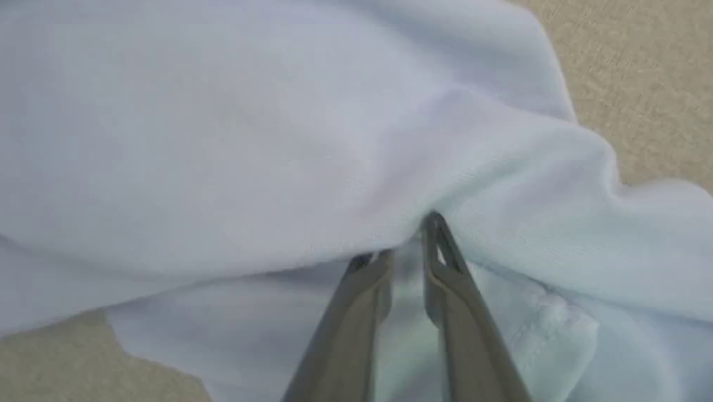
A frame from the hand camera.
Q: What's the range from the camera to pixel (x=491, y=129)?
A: About 10.9 cm
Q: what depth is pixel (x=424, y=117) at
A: About 12.2 cm
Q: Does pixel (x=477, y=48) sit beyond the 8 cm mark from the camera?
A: Yes
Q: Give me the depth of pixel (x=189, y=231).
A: About 12.3 cm
